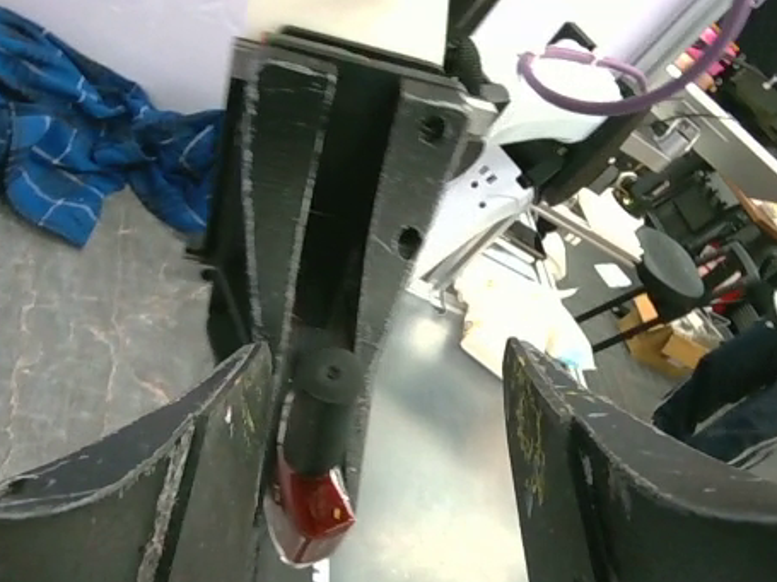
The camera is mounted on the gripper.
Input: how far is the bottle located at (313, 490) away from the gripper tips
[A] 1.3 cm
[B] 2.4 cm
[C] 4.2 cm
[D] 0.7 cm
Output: [C] 4.2 cm
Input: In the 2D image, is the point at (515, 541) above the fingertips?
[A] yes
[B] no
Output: [B] no
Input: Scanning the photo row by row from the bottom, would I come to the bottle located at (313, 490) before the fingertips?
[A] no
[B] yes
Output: [B] yes
